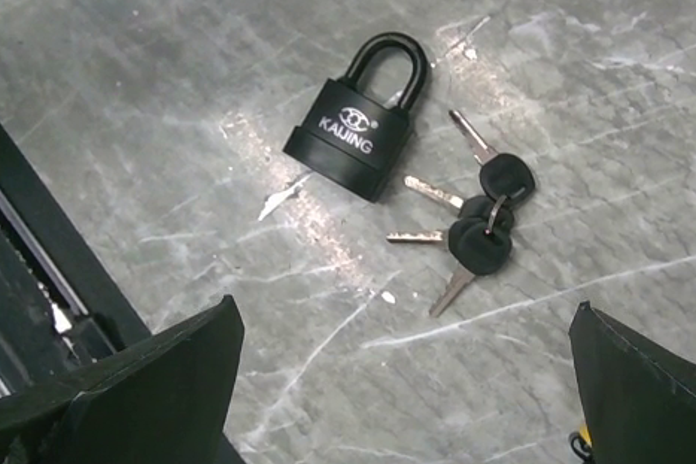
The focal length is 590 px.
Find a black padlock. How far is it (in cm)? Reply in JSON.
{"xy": [350, 139], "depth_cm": 30.7}
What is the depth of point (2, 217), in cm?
37.9
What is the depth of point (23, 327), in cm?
37.4
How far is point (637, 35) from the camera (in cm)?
30.6
